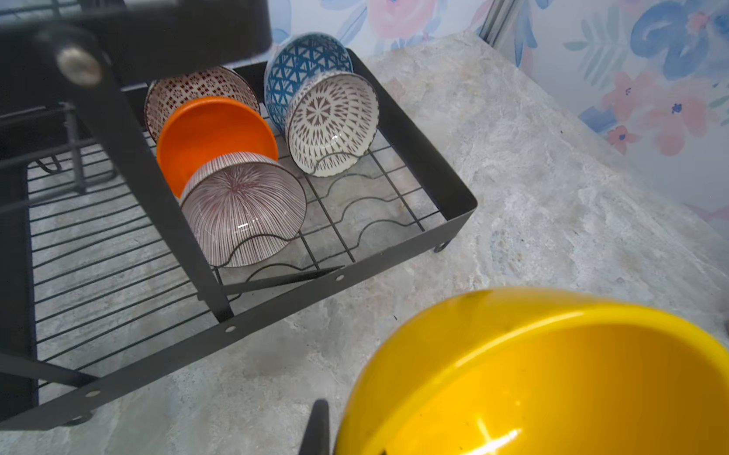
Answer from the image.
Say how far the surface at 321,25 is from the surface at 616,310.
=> ~51.6 centimetres
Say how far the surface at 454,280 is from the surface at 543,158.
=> ~25.9 centimetres
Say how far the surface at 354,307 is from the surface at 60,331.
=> ~27.2 centimetres
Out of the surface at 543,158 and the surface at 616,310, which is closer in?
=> The nearer one is the surface at 616,310.
